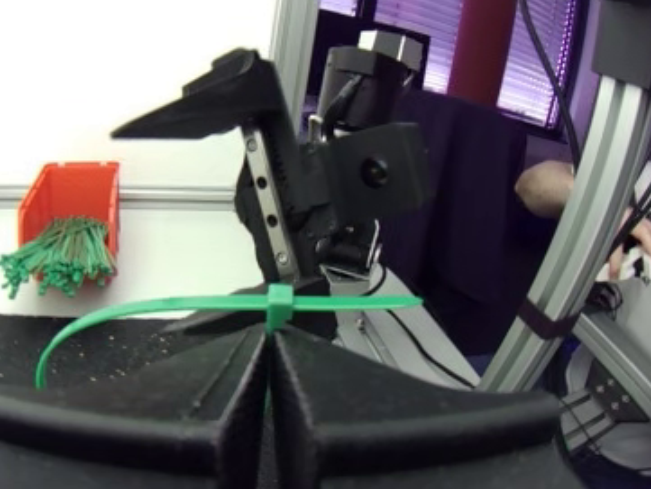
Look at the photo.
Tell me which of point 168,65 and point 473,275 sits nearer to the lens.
Point 168,65.
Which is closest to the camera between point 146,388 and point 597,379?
Point 146,388.
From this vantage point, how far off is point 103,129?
69.8 cm.
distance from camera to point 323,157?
20.4 cm.
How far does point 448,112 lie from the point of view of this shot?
93.4 cm.
